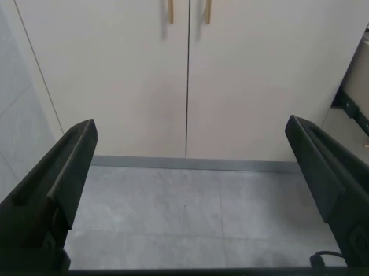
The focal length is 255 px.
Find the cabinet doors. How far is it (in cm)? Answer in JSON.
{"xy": [182, 64], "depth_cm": 64.3}
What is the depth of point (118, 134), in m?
0.815
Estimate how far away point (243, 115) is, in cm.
74.3
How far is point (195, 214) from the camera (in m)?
0.829
